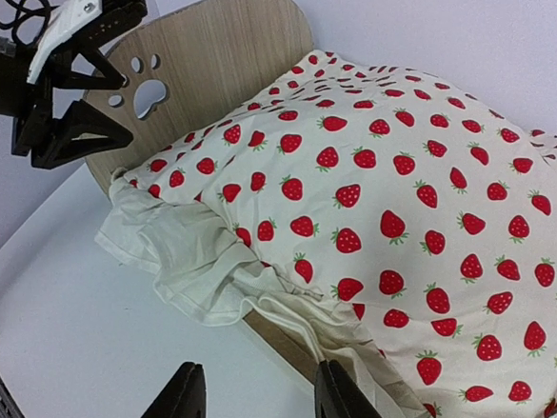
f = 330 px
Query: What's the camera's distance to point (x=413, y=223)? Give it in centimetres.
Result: 20.3 cm.
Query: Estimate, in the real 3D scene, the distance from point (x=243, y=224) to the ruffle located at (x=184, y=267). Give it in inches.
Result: 2.3 in.
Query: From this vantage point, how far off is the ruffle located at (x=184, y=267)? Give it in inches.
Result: 9.9 in.
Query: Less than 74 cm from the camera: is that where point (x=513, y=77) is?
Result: Yes.
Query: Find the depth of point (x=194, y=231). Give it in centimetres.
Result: 26.1 cm.
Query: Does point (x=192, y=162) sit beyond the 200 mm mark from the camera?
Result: Yes.
